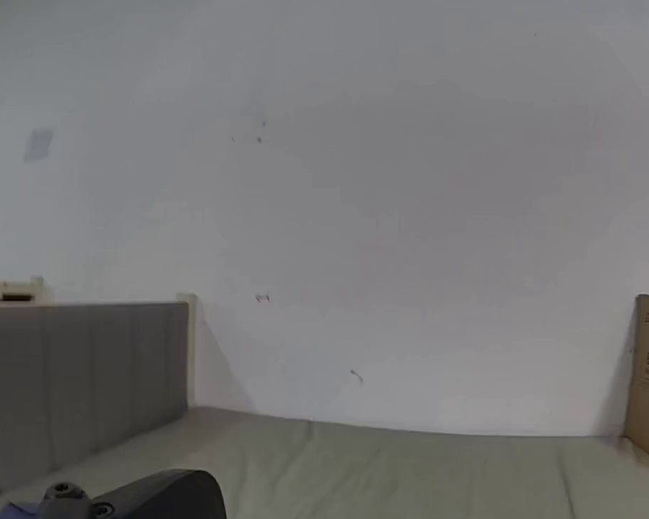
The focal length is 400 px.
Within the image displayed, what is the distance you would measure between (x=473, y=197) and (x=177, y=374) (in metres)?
1.120

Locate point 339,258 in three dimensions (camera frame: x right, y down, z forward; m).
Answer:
(0.048, -0.002, 1.302)

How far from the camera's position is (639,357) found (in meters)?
0.989

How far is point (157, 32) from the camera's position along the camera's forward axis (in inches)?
63.24

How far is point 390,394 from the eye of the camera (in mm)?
1223

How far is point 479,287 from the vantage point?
1.189 m

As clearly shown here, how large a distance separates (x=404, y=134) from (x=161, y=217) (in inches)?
36.52

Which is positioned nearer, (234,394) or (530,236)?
(530,236)

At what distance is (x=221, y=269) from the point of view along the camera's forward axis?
1.396m

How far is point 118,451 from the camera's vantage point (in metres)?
0.881

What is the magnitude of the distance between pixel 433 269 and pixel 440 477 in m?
0.636

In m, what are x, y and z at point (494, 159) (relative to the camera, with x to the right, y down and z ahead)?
(0.542, -0.339, 1.215)

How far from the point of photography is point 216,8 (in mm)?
1545

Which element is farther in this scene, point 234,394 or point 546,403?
point 234,394

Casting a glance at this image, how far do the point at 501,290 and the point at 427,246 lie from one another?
10.84 inches

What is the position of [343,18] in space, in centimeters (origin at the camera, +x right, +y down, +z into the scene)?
(1.7, -92.4, 139.9)

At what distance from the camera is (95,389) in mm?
887

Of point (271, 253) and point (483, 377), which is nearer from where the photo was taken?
point (483, 377)

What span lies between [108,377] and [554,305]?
4.310 ft

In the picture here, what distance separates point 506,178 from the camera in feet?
3.938

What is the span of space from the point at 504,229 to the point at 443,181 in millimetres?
251
